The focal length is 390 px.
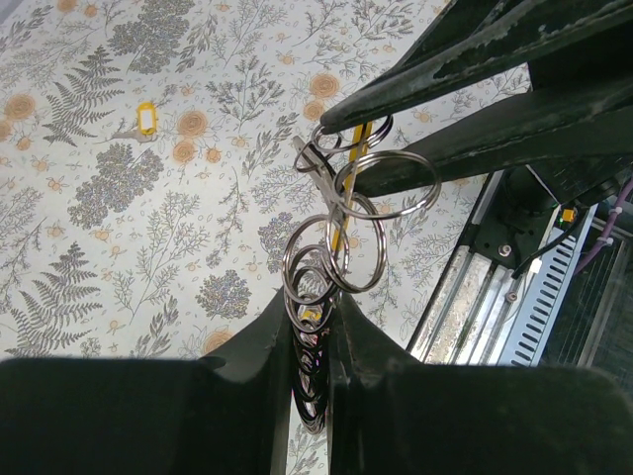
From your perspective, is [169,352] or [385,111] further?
[169,352]

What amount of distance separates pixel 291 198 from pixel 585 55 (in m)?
0.381

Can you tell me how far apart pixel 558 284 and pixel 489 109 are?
42.3 cm

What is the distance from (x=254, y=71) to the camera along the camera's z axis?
1.713 feet

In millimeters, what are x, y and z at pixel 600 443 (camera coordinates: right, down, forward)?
(22, 16, 29)

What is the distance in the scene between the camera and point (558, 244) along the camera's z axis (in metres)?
0.433

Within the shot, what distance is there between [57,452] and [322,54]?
1.874ft

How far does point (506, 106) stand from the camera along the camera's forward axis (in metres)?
0.097

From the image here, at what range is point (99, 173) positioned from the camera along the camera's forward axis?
484mm

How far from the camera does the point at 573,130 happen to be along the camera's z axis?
7.7 cm

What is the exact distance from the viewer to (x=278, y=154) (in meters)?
0.489

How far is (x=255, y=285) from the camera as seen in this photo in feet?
1.464

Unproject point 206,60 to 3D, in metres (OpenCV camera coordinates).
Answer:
(-0.156, -0.251, 0.528)

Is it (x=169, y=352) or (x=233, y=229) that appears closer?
(x=169, y=352)

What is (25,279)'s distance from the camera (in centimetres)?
45.0

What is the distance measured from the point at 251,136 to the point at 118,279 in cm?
23.9
